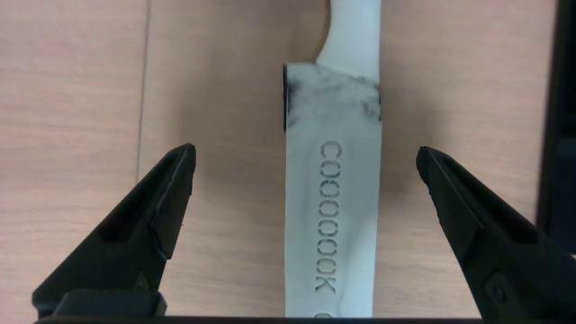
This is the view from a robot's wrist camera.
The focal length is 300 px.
What distance separates the knife seen at (333, 188) from the camera?
Roughly 12.5 centimetres from the viewpoint.
Need depth of pixel (311, 290) from the camera.
Maybe 12.8 centimetres.
Let me know the depth of pixel (115, 67).
14.3 centimetres or so.
What distance separates the knife seen at (333, 188) from pixel (160, 216)?
roughly 6.8 centimetres
For this image, determine the depth of pixel (347, 210).
Pixel (347, 210) sits about 12.5 centimetres away.
